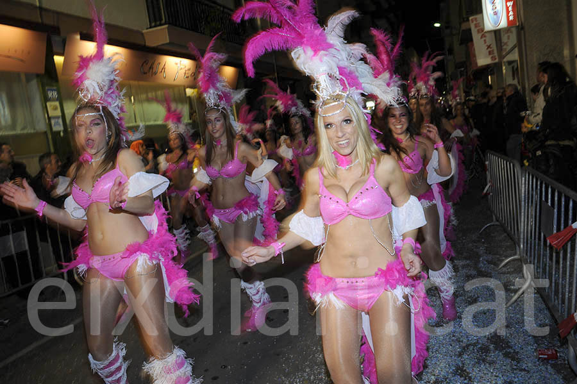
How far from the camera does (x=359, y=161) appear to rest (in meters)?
2.72

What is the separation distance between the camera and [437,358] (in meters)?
3.73

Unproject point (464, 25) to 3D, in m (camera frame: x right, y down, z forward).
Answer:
(8.21, -7.75, 22.14)

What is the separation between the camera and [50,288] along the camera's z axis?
664 cm

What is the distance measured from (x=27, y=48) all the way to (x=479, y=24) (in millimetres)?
14220

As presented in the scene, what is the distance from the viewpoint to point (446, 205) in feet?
17.4

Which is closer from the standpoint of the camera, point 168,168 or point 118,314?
point 118,314

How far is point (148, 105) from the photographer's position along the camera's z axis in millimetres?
13227

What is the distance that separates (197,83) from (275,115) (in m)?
11.1

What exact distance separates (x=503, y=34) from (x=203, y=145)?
12.8m

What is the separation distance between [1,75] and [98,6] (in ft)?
11.5

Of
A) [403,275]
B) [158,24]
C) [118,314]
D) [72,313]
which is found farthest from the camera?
[158,24]

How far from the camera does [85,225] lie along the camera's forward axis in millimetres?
3506

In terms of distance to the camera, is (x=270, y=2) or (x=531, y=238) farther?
(x=531, y=238)

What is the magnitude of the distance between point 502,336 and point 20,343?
4.72 meters

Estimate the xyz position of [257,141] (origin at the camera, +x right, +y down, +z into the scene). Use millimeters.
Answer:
(-680, -1108, 10375)

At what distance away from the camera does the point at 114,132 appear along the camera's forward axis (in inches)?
130

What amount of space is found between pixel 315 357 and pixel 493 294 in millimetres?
2057

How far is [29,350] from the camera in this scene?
4.73 meters

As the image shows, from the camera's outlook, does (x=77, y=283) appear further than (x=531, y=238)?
Yes

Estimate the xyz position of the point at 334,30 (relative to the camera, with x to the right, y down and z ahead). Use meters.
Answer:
(0.27, -0.97, 2.84)

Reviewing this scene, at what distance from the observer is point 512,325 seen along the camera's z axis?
13.4 feet

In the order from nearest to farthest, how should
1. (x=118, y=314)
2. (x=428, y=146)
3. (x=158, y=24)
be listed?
(x=118, y=314) → (x=428, y=146) → (x=158, y=24)
